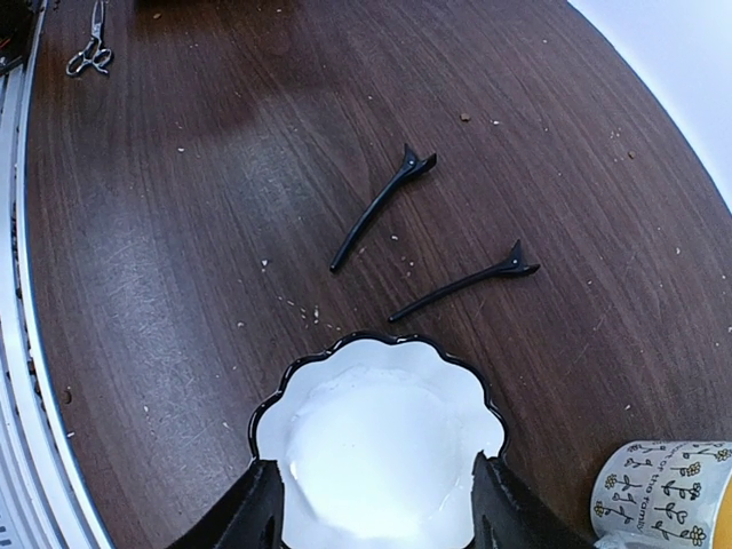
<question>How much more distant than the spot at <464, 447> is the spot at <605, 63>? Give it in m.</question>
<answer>0.177</answer>
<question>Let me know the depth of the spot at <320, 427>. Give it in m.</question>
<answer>0.213</answer>
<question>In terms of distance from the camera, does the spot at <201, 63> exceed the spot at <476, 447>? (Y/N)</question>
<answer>Y</answer>
